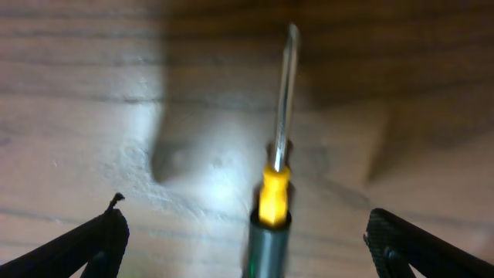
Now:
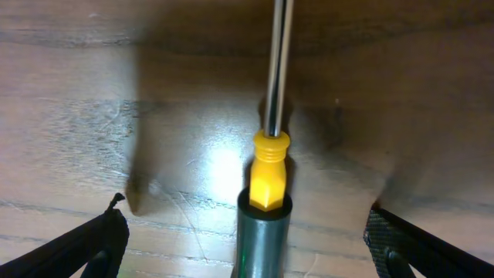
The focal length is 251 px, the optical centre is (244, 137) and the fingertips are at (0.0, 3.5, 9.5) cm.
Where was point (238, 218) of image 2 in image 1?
[250, 230]
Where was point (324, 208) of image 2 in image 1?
[317, 222]
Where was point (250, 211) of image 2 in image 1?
[260, 225]
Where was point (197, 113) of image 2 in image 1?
[216, 149]
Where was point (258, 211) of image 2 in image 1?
[267, 225]
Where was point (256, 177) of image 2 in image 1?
[264, 198]
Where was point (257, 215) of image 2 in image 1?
[265, 228]
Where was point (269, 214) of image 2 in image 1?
[275, 227]
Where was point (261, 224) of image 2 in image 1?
[268, 235]
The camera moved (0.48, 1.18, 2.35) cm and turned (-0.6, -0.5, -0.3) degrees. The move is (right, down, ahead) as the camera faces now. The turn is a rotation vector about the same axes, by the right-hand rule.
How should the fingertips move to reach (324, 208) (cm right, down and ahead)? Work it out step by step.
Match in image 1: (317, 222)
Lens distortion: small, but the point shifts too little to triangulate reliably
Estimated depth: about 9.5 cm
Right of the camera = (x - centre x) * depth / focal length = (324 - 244) * 9.5 / 251 = 3.0 cm
Down from the camera = (y - centre y) * depth / focal length = (208 - 137) * 9.5 / 251 = 2.7 cm
Offset = (right, down, depth) - fingertips = (3.0, 2.7, 9.5) - (0.0, 3.5, 9.5) = (3.0, -0.8, 0.0) cm
Between the fingers? maybe
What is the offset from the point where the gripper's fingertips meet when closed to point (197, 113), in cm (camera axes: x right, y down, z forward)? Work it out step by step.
Match in image 1: (216, 149)
Lens distortion: small
Without the rotation = (216, 149) rotated by (0.6, 0.5, 0.3) degrees = (218, 146)
Shift in y = 146 - 113 = 33 px
Pixels from centre = 146 - 137 = 9 px
Depth = (focal length * move down - pixels from centre * move ahead) / shift = (251 * 1.18 - 9 * 2.35) / 33 = (296.18 - 21.15) / 33 = 275.03 / 33 = 8.3 cm
Right of the camera = (x - centre x) * depth / focal length = (197 - 244) * 8.3 / 251 = -1.6 cm
Down from the camera = (y - centre y) * depth / focal length = (113 - 137) * 8.3 / 251 = -0.8 cm
Offset = (right, down, depth) - fingertips = (-1.6, -0.8, 8.3) - (0.0, 3.5, 9.5) = (-1.6, -4.3, -1.2) cm
Between the fingers? no
